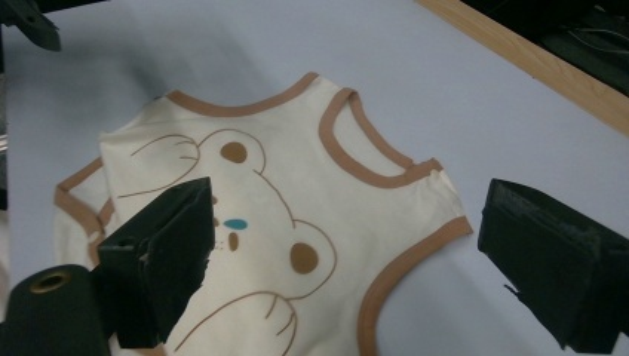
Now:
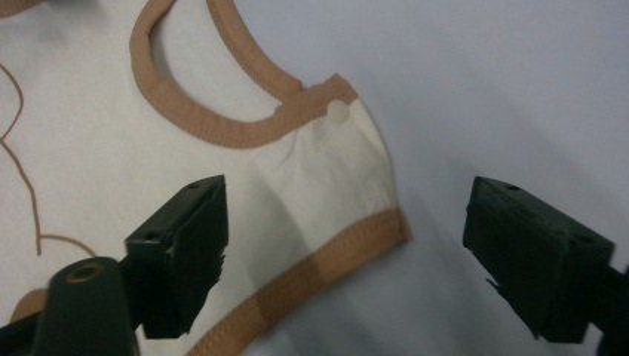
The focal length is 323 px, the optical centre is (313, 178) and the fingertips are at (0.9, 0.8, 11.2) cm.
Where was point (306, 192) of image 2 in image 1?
[424, 207]
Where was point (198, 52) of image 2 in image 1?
[355, 142]
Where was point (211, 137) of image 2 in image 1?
[371, 182]
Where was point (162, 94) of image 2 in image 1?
[344, 159]
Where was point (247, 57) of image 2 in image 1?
[381, 146]
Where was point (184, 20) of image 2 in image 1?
[343, 125]
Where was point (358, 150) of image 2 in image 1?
[446, 191]
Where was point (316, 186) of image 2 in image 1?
[429, 205]
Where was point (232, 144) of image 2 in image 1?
[383, 186]
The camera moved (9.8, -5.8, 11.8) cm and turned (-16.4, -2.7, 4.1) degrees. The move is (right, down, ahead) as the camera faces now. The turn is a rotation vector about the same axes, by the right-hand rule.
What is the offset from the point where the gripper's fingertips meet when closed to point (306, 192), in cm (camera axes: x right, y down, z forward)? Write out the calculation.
Same point in image 1: (424, 207)
Lens distortion: small
Corrected for the turn = (424, 207) rotated by (16.4, 2.7, -4.1) degrees = (442, 104)
Parallax in x = 442 − 306 = 136 px
Pixels from centre = 442 − 313 = 129 px
Depth = (focal length × move right − pixels from centre × move ahead) ÷ parallax = (323 × 9.8 − 129 × 11.8) ÷ 136 = (3165.4 − 1522.2) ÷ 136 = 1643.2 ÷ 136 = 12.1 cm
Right of the camera = (x − centre x) × depth ÷ focal length = (306 − 313) × 12.1 ÷ 323 = -0.3 cm
Down from the camera = (y − centre y) × depth ÷ focal length = (192 − 178) × 12.1 ÷ 323 = 0.5 cm
From the fingertips = (right, down, depth) − fingertips = (-0.3, 0.5, 12.1) − (0.9, 0.8, 11.2) = (-1.2, -0.3, 0.9) cm
Between the fingers? maybe
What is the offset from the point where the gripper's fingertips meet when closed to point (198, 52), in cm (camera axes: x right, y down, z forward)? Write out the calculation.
Same point in image 1: (355, 142)
Lens distortion: small
Corrected for the turn = (355, 142) rotated by (16.4, 2.7, -4.1) degrees = (368, 38)
Parallax in x = 368 − 198 = 170 px
Pixels from centre = 368 − 313 = 55 px
Depth = (focal length × move right − pixels from centre × move ahead) ÷ parallax = (323 × 9.8 − 55 × 11.8) ÷ 170 = (3165.4 − 649) ÷ 170 = 2516.4 ÷ 170 = 14.8 cm
Right of the camera = (x − centre x) × depth ÷ focal length = (198 − 313) × 14.8 ÷ 323 = -5.3 cm
Down from the camera = (y − centre y) × depth ÷ focal length = (52 − 178) × 14.8 ÷ 323 = -5.8 cm
From the fingertips = (right, down, depth) − fingertips = (-5.3, -5.8, 14.8) − (0.9, 0.8, 11.2) = (-6.2, -6.6, 3.6) cm
Between the fingers? no
